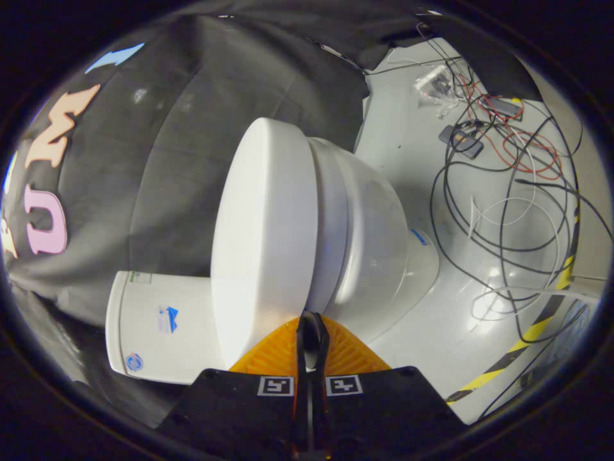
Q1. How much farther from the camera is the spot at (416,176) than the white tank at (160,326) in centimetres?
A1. 11.0

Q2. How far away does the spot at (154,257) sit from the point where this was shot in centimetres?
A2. 57.1

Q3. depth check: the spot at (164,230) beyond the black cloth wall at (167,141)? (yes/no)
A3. Yes.

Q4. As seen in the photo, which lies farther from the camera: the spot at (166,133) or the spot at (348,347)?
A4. spot at (166,133)

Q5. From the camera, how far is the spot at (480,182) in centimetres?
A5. 27.9

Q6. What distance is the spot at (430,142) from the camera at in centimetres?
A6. 40.2

